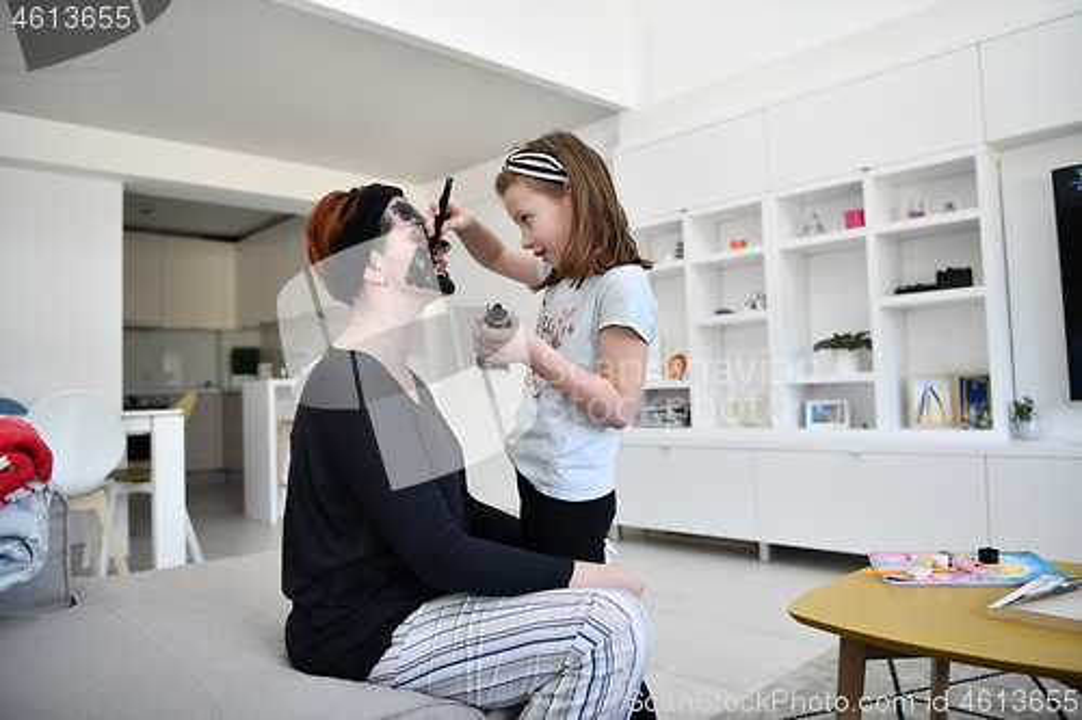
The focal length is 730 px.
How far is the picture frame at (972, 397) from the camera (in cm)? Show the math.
Edges: (974, 373), (975, 428)
True size ≈ 24.2 cm
Size in pixels = √((975 − 974)² + (428 − 373)²) = 55 px
Depth = focal length × true size ÷ size in pixels = 730 × 24.2 ÷ 55 = 321.2 cm
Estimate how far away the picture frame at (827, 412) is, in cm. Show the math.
Edges: (805, 414), (849, 414)
True size ≈ 22.0 cm
Size in pixels = 849 − 805 = 44 px
Depth = focal length × true size ÷ size in pixels = 730 × 22.0 ÷ 44 = 365.0 cm
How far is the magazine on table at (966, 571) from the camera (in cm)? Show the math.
Edges: (873, 568), (1057, 568)
True size ≈ 37.0 cm
Size in pixels = 1057 − 873 = 184 px
Depth = focal length × true size ÷ size in pixels = 730 × 37.0 ÷ 184 = 146.8 cm
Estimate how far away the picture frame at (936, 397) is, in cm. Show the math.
Edges: (933, 375), (933, 426)
True size ≈ 23.1 cm
Size in pixels = 426 − 375 = 51 px
Depth = focal length × true size ÷ size in pixels = 730 × 23.1 ÷ 51 = 330.6 cm
